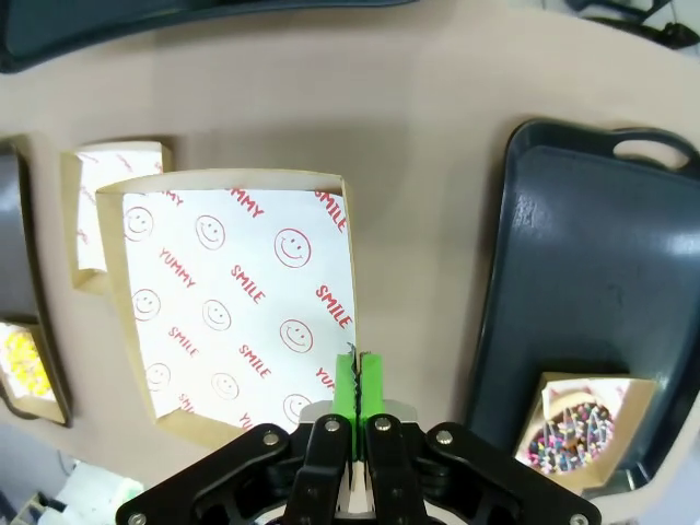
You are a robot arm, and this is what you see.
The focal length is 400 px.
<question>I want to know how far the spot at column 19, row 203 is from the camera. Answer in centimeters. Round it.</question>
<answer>Its depth is about 33cm.</answer>
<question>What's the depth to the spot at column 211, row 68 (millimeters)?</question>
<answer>287mm or so.</answer>
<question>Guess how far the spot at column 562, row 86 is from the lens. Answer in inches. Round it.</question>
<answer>10in or so.</answer>
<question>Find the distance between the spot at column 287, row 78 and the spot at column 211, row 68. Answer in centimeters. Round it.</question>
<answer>Roughly 7cm.</answer>
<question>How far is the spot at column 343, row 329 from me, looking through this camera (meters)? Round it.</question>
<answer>Around 0.16m.</answer>
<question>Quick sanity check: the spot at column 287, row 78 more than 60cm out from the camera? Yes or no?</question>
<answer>No</answer>
